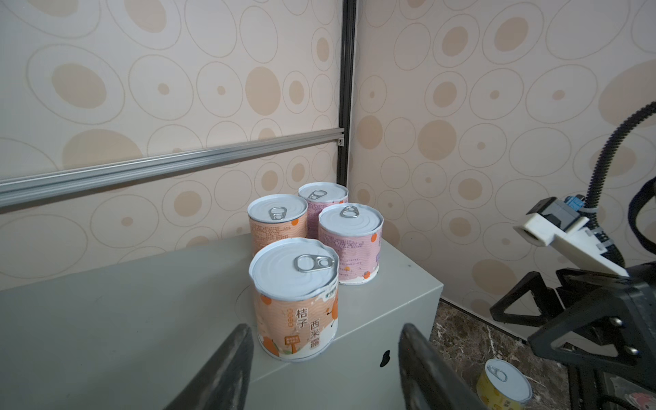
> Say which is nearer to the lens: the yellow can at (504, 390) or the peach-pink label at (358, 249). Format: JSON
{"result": "peach-pink label"}
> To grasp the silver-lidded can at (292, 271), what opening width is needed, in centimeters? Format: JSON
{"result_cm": 6.3}
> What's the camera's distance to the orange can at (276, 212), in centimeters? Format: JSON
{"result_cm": 28.1}
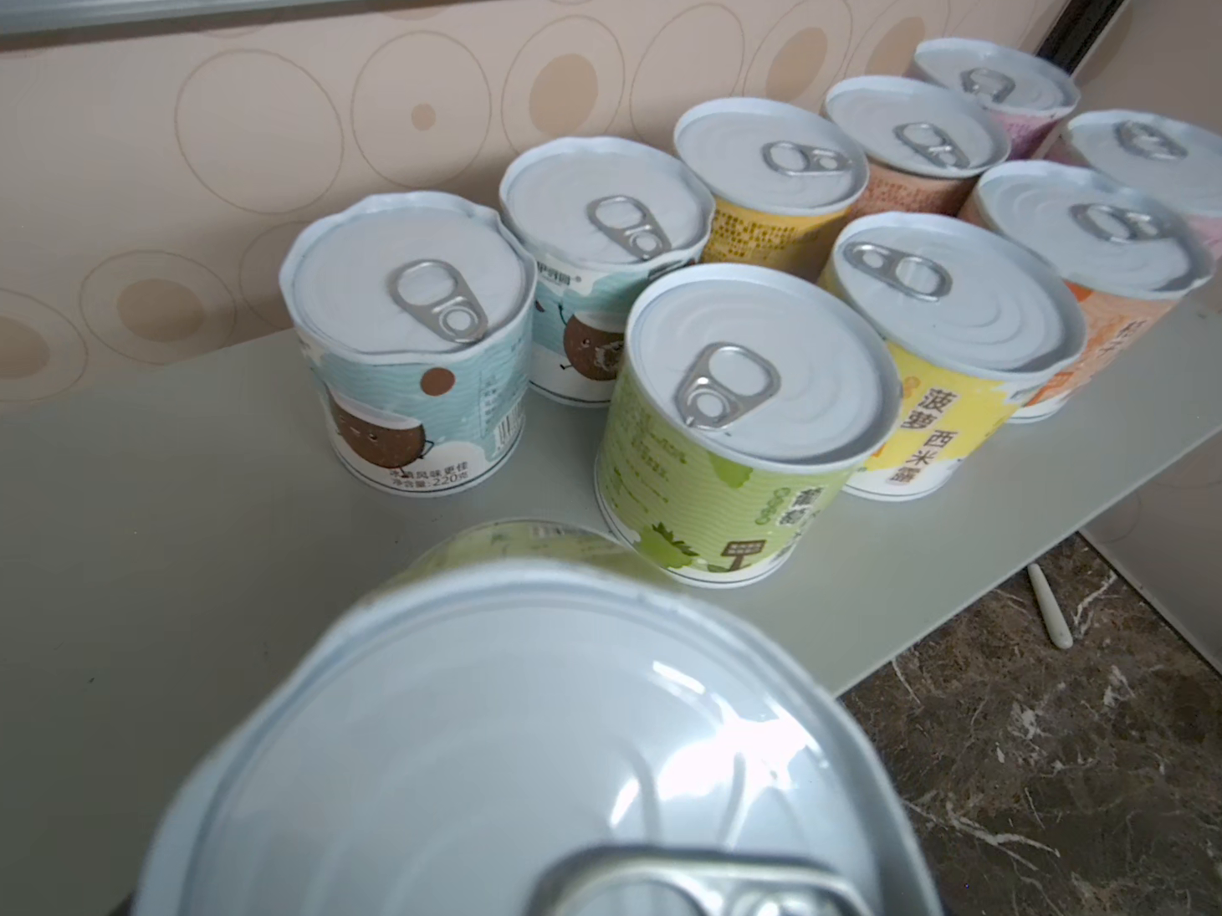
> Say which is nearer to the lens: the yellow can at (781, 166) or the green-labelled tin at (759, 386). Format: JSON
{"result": "green-labelled tin"}
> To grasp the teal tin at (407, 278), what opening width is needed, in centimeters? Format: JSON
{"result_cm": 6.4}
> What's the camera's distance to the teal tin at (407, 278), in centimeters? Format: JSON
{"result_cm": 16.7}
